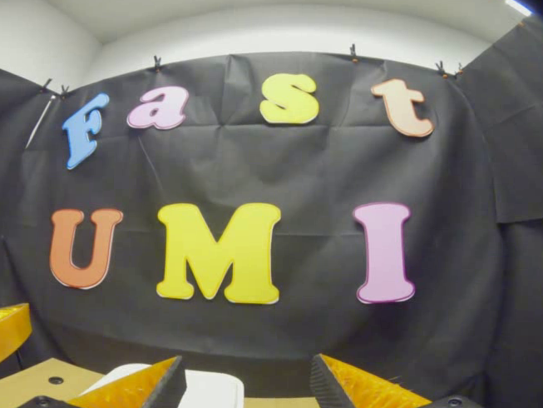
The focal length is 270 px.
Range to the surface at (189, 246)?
69.2cm
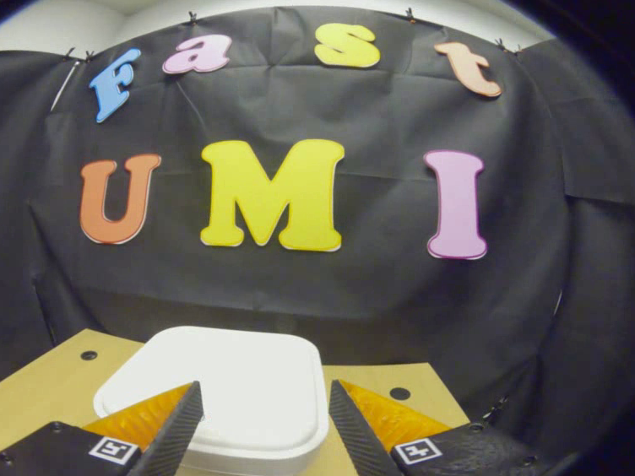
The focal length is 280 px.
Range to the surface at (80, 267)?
58.5cm
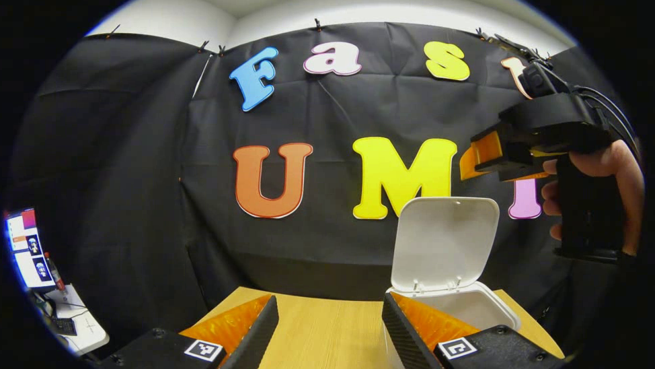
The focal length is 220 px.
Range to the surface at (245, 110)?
74.6cm
